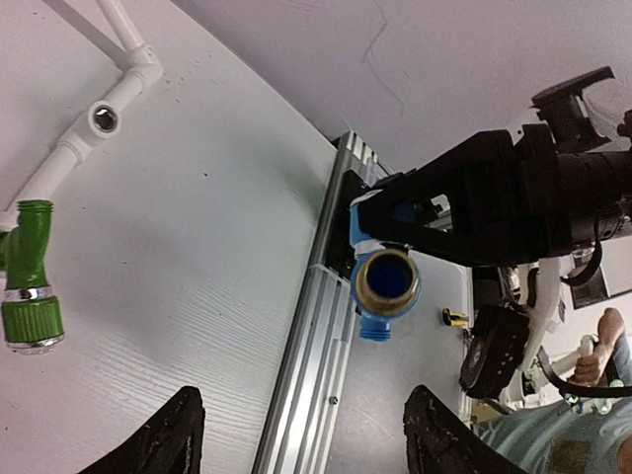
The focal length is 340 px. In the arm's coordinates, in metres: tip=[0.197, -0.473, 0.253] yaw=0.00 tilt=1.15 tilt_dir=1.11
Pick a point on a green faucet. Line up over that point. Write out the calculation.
Green faucet: at (32, 315)
Where the gripper would land: (118, 384)
Error right in the picture ≈ -0.084 m
Error up in the picture ≈ 0.026 m
Picture right, in the arm's axes = (cos(yaw), sin(yaw)) = (cos(0.00), sin(0.00)) = (1.000, 0.000)
Picture up, in the arm's axes = (-sin(yaw), cos(yaw)) = (0.000, 1.000)
Move = error right × picture right + error up × picture up = -0.084 × (1.000, 0.000) + 0.026 × (0.000, 1.000) = (-0.084, 0.026) m
New position = tip + move = (0.197, -0.473) + (-0.084, 0.026) = (0.113, -0.447) m
Length of the move = √((-0.084)² + 0.026²) = 0.088 m
Lined up before moving (within 0.02 m)? 0.088 ≥ 0.02, so no
